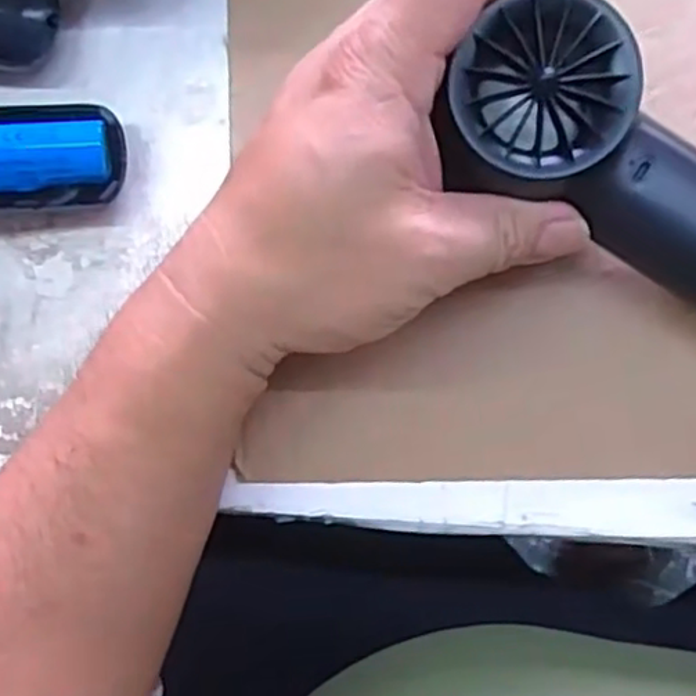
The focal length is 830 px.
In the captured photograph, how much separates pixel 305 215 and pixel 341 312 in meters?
0.032

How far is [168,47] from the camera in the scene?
0.340 metres

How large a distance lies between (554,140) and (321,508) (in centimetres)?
14.9

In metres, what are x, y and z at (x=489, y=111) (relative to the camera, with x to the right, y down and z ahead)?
(0.041, -0.070, 0.264)

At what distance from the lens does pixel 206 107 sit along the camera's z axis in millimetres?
334

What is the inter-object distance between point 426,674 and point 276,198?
0.720ft

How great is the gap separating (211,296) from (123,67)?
14.0 cm

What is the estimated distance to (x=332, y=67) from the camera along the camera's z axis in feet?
0.829

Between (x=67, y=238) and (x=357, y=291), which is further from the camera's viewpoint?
(x=67, y=238)

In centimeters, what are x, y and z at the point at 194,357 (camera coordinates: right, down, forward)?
(-4.9, 0.4, 25.5)

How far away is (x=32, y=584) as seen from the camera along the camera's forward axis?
0.796 feet

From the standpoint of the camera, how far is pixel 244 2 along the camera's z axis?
339 millimetres

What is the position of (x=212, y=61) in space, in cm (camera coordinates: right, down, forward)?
(-5.5, -11.2, 33.7)

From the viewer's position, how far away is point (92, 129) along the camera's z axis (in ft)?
1.019

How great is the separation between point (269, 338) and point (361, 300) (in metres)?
0.032

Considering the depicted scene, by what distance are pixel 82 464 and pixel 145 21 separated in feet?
0.627

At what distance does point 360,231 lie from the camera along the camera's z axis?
242 millimetres

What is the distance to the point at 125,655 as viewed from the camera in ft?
0.862

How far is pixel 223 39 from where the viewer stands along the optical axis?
338 mm
